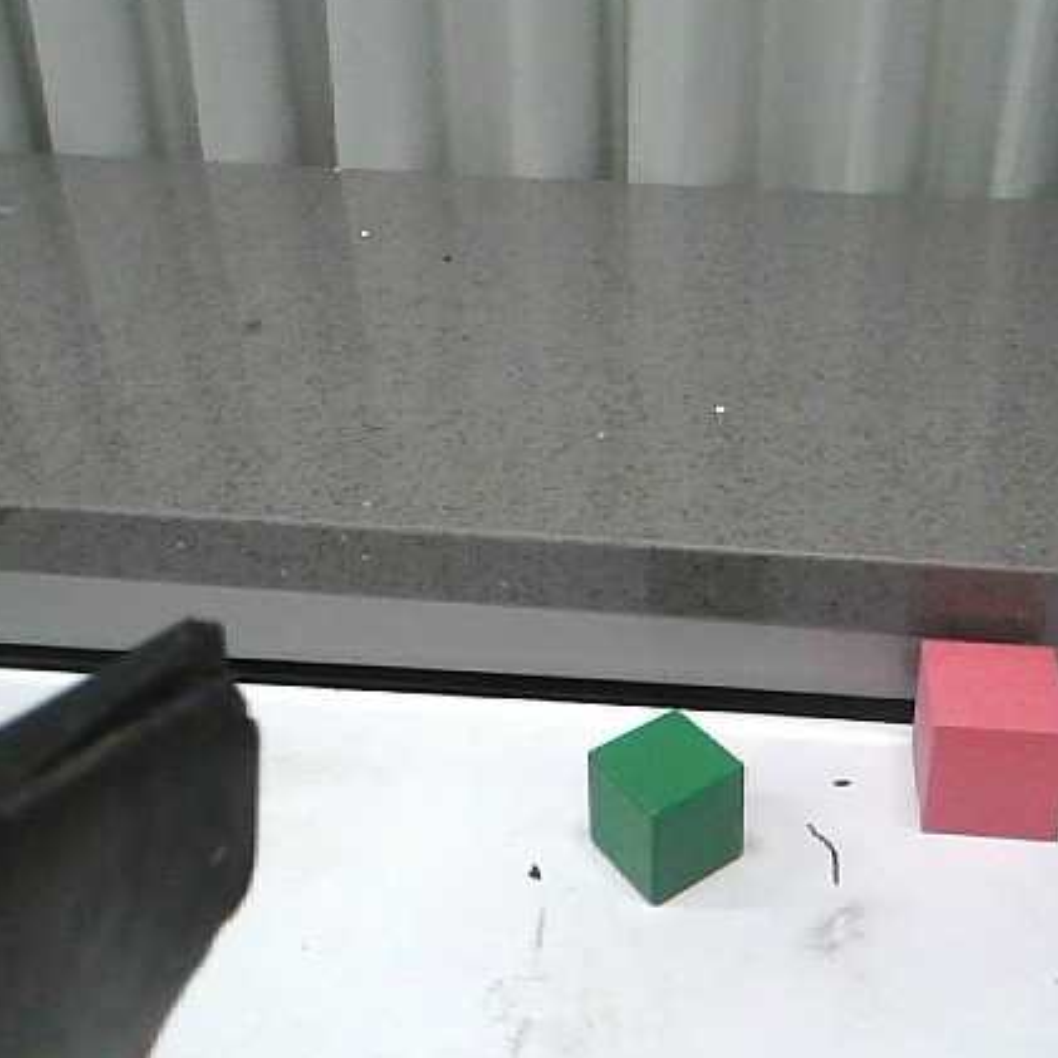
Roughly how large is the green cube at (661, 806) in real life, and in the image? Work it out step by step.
Physical size ≈ 7.3 cm
Edges: (596, 845), (737, 761)
Size in pixels = √((737 − 596)² + (845 − 761)²) = 164 px
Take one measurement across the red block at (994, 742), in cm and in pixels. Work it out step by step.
Physical size ≈ 8.3 cm
Edges: (988, 836), (1001, 645)
Size in pixels = √((1001 − 988)² + (836 − 645)²) = 191 px
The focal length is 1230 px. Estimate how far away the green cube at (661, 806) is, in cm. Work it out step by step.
Depth = focal length × physical size / size in pixels = 1230 × 7.3 / 164 = 54.8 cm
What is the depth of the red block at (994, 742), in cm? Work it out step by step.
Depth = focal length × physical size / size in pixels = 1230 × 8.3 / 191 = 53.5 cm
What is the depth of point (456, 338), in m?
0.802
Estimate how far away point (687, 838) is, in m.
0.503
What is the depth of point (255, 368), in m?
0.752
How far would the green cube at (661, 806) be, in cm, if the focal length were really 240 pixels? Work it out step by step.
Depth = focal length × physical size / size in pixels = 240 × 7.3 / 164 = 10.7 cm
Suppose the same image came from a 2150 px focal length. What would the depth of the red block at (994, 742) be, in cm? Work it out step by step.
Depth = focal length × physical size / size in pixels = 2150 × 8.3 / 191 = 93.4 cm
